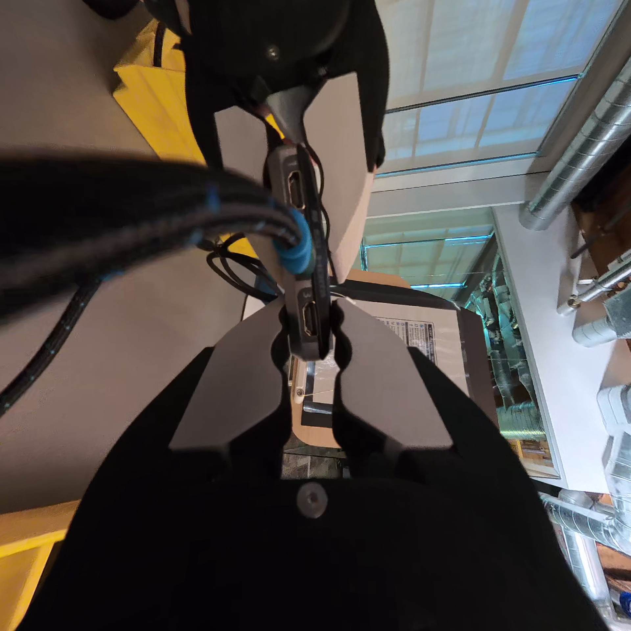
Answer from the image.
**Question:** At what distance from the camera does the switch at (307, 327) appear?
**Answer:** approx. 4.5 inches

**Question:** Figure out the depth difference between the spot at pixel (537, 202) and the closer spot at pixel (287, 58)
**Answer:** approx. 104.6 inches

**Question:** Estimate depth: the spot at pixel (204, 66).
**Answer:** approx. 4.8 inches

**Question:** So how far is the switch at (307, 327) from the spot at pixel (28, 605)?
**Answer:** approx. 12.4 inches

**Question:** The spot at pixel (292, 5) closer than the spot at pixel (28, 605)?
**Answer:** yes

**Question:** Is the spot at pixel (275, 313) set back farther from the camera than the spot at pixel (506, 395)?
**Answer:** no

